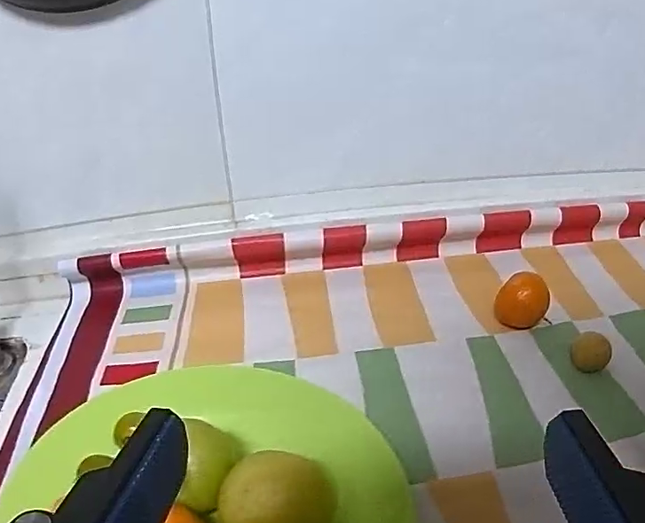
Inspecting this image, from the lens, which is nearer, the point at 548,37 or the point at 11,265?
the point at 548,37

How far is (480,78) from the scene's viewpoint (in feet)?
1.351

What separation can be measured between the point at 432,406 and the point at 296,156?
0.226 metres

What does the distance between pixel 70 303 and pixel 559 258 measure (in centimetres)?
43.3

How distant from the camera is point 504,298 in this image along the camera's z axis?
0.364 metres

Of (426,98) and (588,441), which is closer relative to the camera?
(588,441)

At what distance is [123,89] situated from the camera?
390mm

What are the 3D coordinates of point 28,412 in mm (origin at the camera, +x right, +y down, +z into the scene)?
(-206, 103, 331)

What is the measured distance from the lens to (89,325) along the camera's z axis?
41.6 centimetres

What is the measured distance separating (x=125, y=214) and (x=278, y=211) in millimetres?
132

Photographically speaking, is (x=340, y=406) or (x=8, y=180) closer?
(x=340, y=406)

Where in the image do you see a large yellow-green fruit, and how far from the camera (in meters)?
(277,505), 0.215 meters

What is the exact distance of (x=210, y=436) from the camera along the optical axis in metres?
0.251

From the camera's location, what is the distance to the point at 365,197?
0.456 m

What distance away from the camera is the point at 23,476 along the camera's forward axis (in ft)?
0.846

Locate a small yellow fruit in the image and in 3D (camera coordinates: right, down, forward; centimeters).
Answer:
(590,353), at (17.2, 5.9, 31.9)

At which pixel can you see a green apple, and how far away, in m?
(208, 464), 0.240 m

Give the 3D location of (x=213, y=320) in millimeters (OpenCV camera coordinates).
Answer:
(-84, 45, 410)

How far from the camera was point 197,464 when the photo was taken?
0.239 meters

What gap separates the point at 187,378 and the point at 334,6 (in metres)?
0.281
